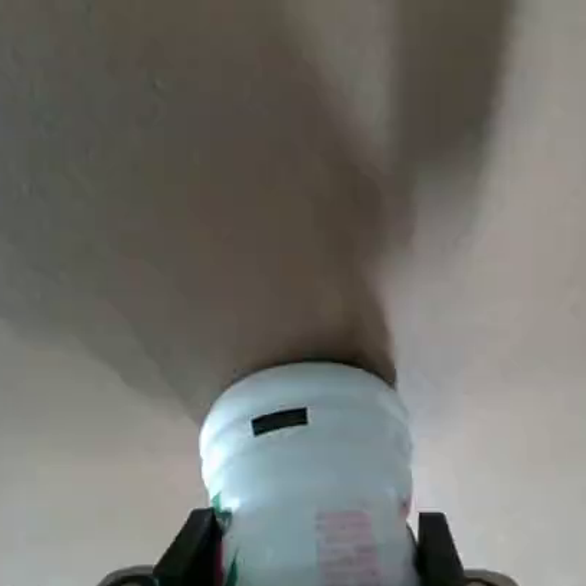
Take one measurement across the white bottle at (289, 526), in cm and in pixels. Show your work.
Actual span ≈ 4.3 cm
Endpoints: (226, 526), (406, 526)
Span in pixels = 406 − 226 = 180 px
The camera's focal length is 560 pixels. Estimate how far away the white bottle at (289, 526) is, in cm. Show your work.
Distance from the camera = focal length × actual span / span in pixels = 560 × 4.3 / 180 = 13.4 cm
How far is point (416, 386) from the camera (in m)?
0.172
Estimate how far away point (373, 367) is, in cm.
16.0
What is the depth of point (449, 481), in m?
0.242
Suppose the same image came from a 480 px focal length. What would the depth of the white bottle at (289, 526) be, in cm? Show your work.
Distance from the camera = focal length × actual span / span in pixels = 480 × 4.3 / 180 = 11.5 cm
